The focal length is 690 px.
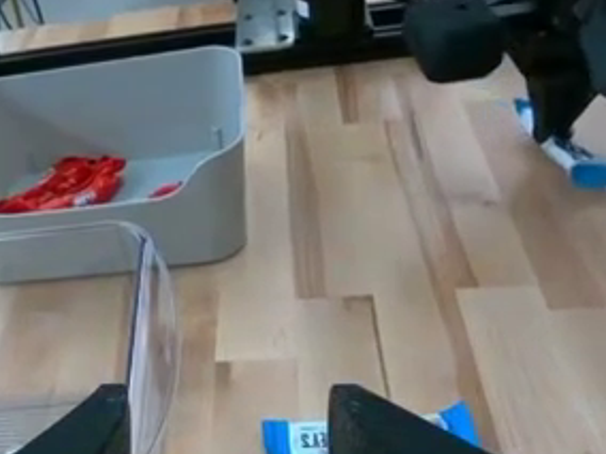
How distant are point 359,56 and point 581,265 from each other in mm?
281

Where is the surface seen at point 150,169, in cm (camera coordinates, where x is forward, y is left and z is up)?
(50.6, 11.3, 4.3)

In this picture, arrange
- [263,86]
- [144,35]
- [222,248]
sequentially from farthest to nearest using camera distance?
1. [144,35]
2. [263,86]
3. [222,248]

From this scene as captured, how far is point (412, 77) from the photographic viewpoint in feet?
1.925

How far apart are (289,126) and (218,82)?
8.3cm

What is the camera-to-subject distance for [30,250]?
401 millimetres

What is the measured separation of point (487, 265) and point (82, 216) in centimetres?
23.2

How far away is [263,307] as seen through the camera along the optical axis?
395 mm

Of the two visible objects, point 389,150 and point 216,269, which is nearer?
point 216,269

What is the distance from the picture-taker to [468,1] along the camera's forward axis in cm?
41.5

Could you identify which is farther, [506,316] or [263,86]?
[263,86]

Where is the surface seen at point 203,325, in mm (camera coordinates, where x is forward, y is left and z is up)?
(386, 56, -55)

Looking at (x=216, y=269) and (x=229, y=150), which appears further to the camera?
(x=216, y=269)

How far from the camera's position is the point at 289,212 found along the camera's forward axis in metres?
0.464

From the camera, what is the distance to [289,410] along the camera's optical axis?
0.340 m

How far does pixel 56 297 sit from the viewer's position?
16.12 inches

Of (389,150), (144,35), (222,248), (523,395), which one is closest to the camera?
(523,395)

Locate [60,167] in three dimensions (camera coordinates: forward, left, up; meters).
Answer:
(0.494, 0.178, 0.045)

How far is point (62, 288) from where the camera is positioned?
1.366ft

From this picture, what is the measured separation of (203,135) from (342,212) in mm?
123

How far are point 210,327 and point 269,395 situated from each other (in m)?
0.059

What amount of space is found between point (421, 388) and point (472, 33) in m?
0.189

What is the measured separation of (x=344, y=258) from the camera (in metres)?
0.425
